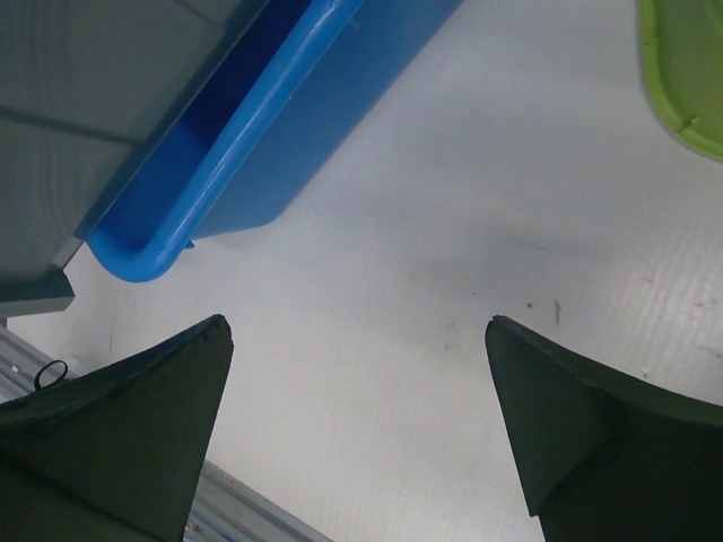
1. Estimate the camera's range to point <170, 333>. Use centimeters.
42.5 centimeters or so.
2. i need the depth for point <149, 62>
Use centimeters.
About 17.6 centimeters from the camera.
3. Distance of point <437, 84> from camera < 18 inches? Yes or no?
yes
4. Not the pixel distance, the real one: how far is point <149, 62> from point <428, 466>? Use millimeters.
About 292 millimeters apart.
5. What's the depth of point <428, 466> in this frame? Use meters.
I'd estimate 0.310 meters.
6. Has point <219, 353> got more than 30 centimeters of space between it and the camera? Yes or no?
no
